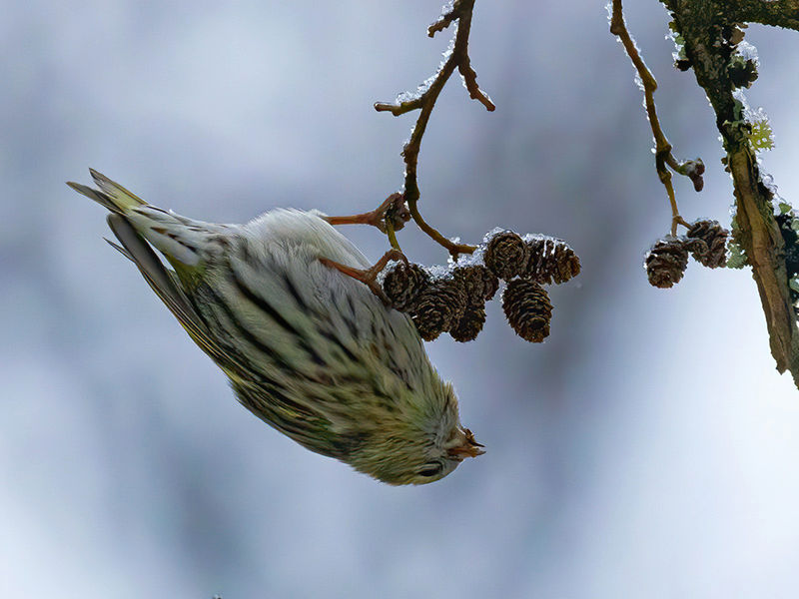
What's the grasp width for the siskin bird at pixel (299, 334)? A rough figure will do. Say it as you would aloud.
five centimetres
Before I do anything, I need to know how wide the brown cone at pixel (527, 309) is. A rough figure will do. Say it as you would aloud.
one centimetre
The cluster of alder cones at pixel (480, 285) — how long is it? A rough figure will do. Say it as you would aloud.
four centimetres
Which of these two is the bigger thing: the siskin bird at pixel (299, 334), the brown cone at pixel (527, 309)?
the siskin bird
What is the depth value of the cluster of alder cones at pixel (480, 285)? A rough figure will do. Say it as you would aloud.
twenty-eight centimetres
